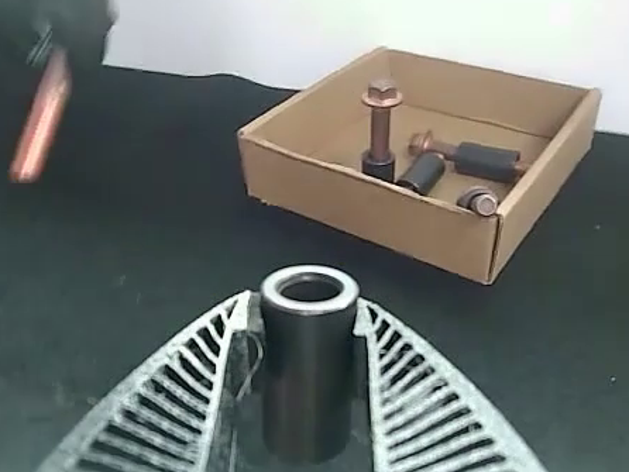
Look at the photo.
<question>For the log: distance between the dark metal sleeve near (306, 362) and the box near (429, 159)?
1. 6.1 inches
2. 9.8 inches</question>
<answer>2.</answer>
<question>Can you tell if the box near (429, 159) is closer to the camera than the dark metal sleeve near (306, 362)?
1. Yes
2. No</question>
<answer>2.</answer>
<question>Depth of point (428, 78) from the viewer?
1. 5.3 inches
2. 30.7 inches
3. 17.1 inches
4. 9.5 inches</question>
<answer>3.</answer>
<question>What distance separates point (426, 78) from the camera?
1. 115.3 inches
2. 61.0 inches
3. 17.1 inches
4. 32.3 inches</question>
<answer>3.</answer>
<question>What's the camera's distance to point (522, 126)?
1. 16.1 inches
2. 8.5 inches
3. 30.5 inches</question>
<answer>1.</answer>
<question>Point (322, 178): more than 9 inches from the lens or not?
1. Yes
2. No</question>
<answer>1.</answer>
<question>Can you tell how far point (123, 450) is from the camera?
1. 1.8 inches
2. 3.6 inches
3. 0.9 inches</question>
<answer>2.</answer>
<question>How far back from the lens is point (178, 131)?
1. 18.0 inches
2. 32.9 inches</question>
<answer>1.</answer>
